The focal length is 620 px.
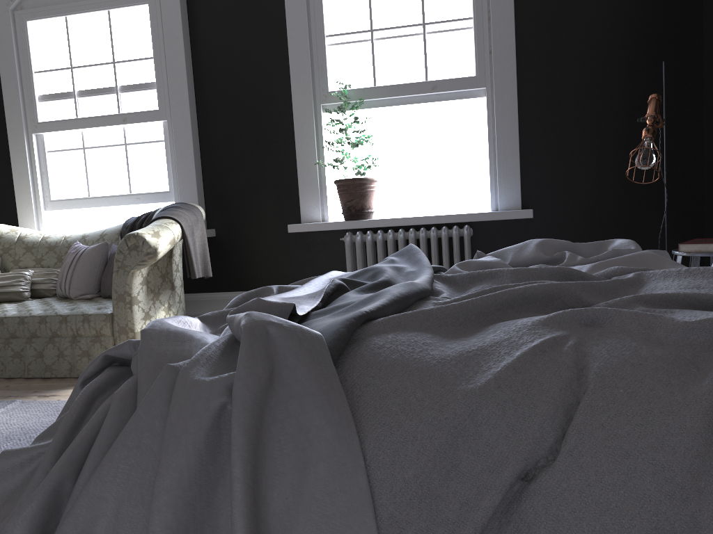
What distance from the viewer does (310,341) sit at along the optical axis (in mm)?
1274

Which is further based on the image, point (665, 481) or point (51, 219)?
point (51, 219)

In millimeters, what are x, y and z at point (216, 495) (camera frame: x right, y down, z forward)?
(-263, 405, 1155)

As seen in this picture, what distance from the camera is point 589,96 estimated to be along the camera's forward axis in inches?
193

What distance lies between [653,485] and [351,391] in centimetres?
57

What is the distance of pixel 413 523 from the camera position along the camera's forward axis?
112 cm

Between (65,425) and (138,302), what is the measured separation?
288 centimetres

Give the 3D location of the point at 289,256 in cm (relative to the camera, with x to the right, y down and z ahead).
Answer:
(-60, -20, 553)

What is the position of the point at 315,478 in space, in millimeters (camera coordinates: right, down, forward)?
(-77, 371, 1150)

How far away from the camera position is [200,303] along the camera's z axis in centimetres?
572

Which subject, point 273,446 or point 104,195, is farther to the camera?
point 104,195

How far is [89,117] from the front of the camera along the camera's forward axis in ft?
18.4

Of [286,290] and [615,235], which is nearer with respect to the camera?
[286,290]

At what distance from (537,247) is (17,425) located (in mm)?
2694

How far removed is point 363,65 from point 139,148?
2189 mm

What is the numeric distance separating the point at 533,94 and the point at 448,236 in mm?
1342

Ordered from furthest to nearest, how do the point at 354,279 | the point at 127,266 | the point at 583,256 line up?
the point at 127,266, the point at 583,256, the point at 354,279

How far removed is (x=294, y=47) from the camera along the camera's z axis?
203 inches

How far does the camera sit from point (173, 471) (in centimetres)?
113

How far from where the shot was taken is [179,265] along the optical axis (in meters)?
4.67

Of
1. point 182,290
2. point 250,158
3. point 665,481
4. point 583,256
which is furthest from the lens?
point 250,158

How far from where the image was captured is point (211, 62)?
5453mm

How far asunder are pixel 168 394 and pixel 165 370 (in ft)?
0.17
